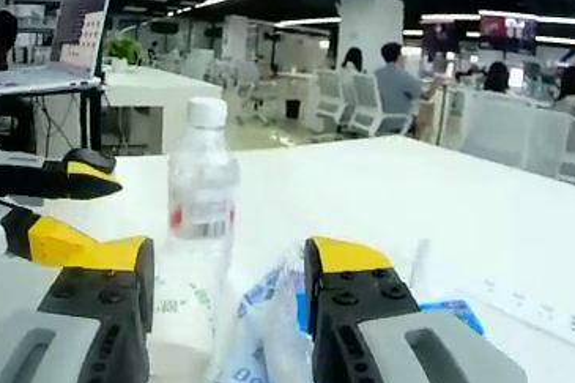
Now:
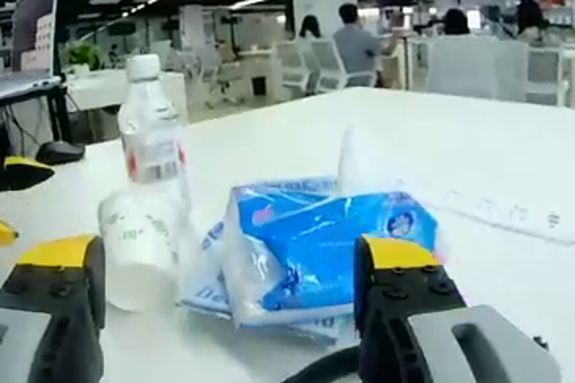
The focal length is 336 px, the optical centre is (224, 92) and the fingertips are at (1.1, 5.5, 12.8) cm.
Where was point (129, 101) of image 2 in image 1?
[186, 148]
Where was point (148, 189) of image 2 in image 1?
[192, 248]
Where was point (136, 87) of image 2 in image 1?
[196, 134]
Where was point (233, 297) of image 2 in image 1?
out of view
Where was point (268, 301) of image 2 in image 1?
out of view
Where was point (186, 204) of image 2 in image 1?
[226, 262]
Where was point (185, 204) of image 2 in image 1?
[225, 263]
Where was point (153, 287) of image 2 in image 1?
[189, 362]
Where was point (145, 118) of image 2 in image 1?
[203, 175]
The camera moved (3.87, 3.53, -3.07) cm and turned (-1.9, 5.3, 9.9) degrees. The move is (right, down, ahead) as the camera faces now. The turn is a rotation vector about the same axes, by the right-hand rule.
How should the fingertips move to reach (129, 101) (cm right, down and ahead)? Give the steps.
Same point in image 1: (186, 148)
Lens distortion: small
With the camera's turn undone = (186, 148) rotated by (1.9, -5.3, -9.9) degrees = (164, 146)
Parallax in y = 146 - 101 = 45 px
Pixels from centre = 146 - 92 = 54 px
Depth = (focal length · move down - pixels from centre · move ahead) / parallax = (336 · 3.53 - 54 · (-3.07)) / 45 = (1186.08 - (-165.78)) / 45 = 1351.86 / 45 = 30.0 cm
Right of the camera ≈ -8.7 cm
Down from the camera ≈ 0.8 cm
Offset = (right, down, depth) - fingertips = (-8.7, 0.8, 30.0) - (1.1, 5.5, 12.8) = (-9.8, -4.7, 17.2) cm
Between the fingers? no
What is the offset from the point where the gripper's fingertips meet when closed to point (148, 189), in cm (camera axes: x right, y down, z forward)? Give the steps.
Same point in image 1: (192, 248)
Lens distortion: too large to triangulate
Estimated depth ≈ 27.8 cm
Right of the camera ≈ -6.6 cm
Down from the camera ≈ 8.5 cm
Offset = (right, down, depth) - fingertips = (-6.6, 8.5, 27.8) - (1.1, 5.5, 12.8) = (-7.7, 3.0, 15.0) cm
Between the fingers? no
